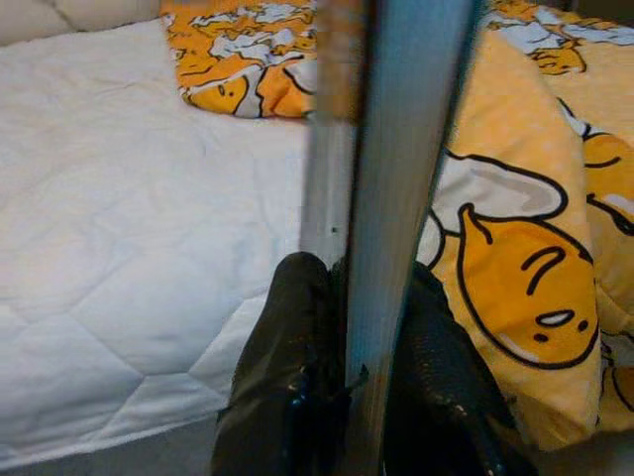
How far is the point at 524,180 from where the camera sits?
38.8 cm

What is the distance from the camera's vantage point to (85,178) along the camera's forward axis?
1.719 feet

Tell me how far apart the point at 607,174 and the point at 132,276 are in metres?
0.491

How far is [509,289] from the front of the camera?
0.359 meters

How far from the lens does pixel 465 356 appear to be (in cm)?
6.1

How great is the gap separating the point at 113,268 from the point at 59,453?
0.556 ft

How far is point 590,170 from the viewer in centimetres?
42.0

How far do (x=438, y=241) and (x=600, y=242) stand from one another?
0.567ft

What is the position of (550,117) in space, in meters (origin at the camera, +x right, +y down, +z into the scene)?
(0.244, -0.123, 0.415)

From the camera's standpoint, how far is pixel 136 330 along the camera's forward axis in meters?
0.362

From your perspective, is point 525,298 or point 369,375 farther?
point 525,298

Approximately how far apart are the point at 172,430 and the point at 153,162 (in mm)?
334

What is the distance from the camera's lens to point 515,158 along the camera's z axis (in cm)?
40.0

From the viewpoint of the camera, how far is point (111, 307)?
0.369m

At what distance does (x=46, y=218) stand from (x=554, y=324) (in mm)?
534

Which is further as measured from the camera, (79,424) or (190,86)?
(190,86)

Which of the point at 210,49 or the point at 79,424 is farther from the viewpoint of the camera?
the point at 210,49

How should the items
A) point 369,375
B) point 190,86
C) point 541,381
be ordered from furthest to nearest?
1. point 190,86
2. point 541,381
3. point 369,375

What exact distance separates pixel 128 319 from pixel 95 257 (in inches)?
3.46

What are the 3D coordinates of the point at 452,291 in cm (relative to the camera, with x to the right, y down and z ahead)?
(12.9, 5.2, 38.0)

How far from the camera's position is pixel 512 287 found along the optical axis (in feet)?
1.177

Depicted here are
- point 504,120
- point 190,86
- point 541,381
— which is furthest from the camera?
point 190,86

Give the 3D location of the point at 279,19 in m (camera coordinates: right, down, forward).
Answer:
(-0.090, -0.551, 1.021)
